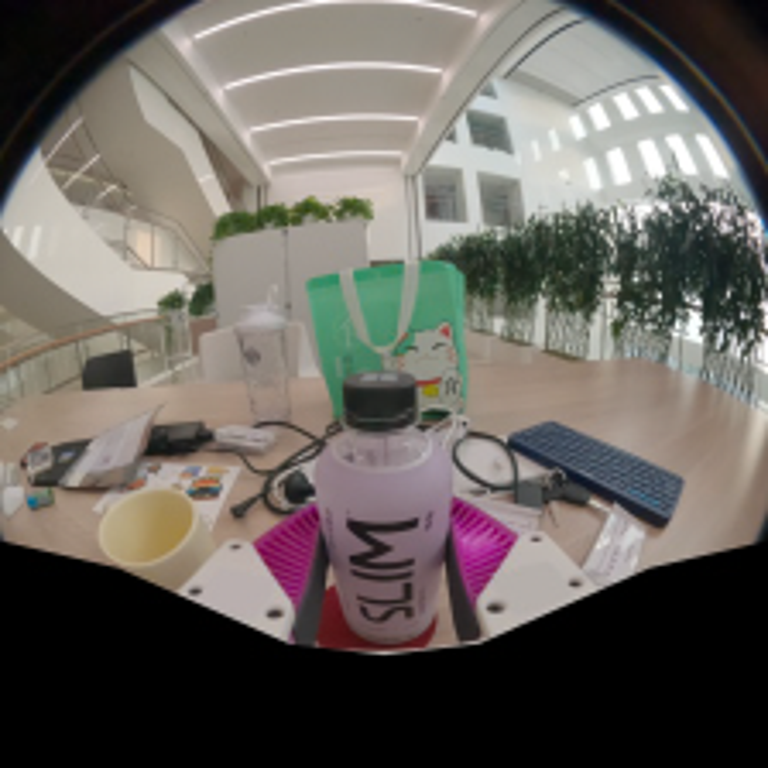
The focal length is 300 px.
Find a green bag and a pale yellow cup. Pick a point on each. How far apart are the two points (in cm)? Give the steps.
Green bag: at (409, 317), depth ~ 46.4 cm
Pale yellow cup: at (159, 536), depth ~ 16.9 cm
Offset in the image plane ~ 32.8 cm
Depth offset = 46.4 - 16.9 = 29.5 cm
Distance = sqrt(offset in the image plane**2 + depth offset**2) = sqrt(32.8**2 + 29.5**2) = 44.1 cm
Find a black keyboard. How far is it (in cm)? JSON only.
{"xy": [594, 471], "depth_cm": 28.8}
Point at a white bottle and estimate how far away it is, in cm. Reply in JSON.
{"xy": [382, 485], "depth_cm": 9.6}
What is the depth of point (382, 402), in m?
0.100
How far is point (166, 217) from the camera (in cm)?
363.0
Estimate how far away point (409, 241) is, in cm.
679.0
